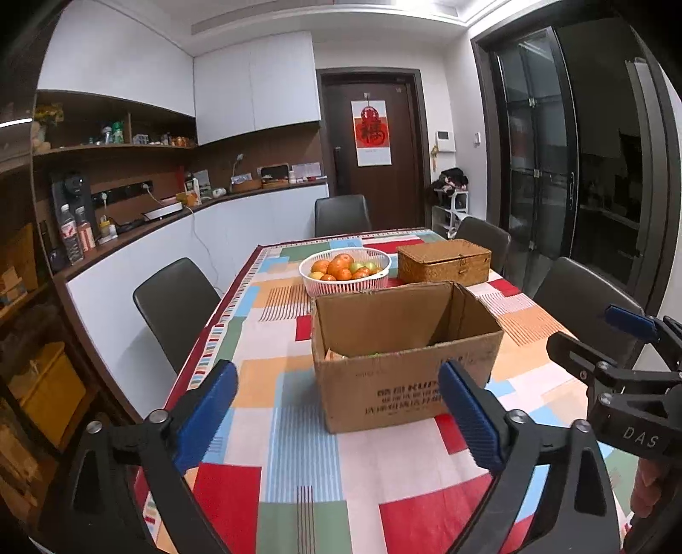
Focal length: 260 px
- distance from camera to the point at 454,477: 0.24 m
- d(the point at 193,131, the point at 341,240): 1.79 m
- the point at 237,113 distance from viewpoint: 1.58 m
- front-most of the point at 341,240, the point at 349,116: the point at 341,240
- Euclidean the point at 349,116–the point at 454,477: 2.62 m
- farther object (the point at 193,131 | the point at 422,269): the point at 193,131
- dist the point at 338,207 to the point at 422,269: 1.28 m
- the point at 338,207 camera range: 1.78 m
